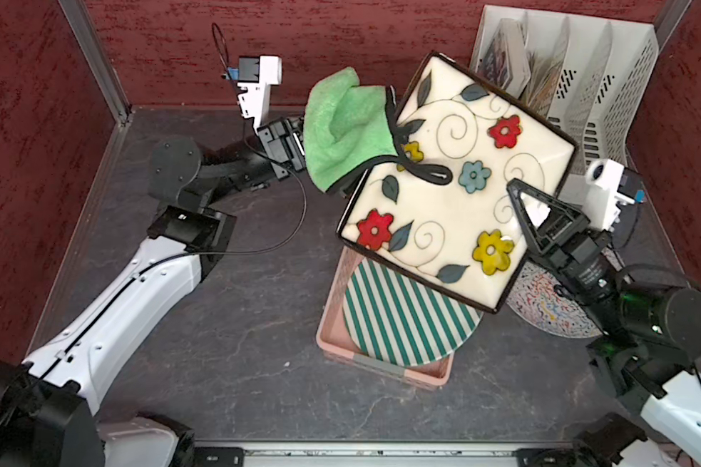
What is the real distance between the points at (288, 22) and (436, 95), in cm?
64.4
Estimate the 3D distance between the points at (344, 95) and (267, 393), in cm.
53.8
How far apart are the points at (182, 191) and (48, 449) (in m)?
0.235
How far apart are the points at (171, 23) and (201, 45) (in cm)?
7.5
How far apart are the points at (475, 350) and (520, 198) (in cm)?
43.3
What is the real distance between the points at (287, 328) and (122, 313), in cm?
46.0
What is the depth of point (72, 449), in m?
0.403
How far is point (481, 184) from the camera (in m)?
0.542
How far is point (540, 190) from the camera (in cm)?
55.8
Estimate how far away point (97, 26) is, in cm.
108.6
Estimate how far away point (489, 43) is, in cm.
109.5
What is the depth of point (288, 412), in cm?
81.3
